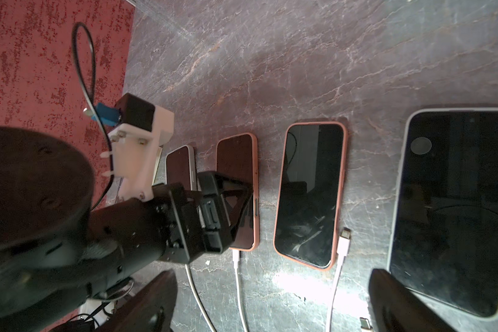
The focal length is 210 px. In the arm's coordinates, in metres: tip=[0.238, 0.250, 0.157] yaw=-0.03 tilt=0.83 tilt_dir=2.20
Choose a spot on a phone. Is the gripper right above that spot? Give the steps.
Phone: at (458, 182)
Where the gripper would land: (349, 238)
Offset right in the image ≈ 0.090 m
Offset up in the image ≈ 0.051 m
Image right, in the arm's axes = (cos(yaw), sin(yaw)) = (cos(-0.03), sin(-0.03)) = (1.000, -0.030)
Image up, in the arm's axes = (-sin(yaw), cos(yaw)) = (0.030, 1.000)
Move = offset right · image right + offset up · image up = 0.090 · (1.000, -0.030) + 0.051 · (0.030, 1.000) = (0.092, 0.048) m
New position = tip + move = (0.238, 0.250) + (0.092, 0.048) = (0.330, 0.298) m
Distance to move = √(0.092² + 0.048²) = 0.104 m
Lined up (within 0.02 m)? 0.104 ≥ 0.02, so no
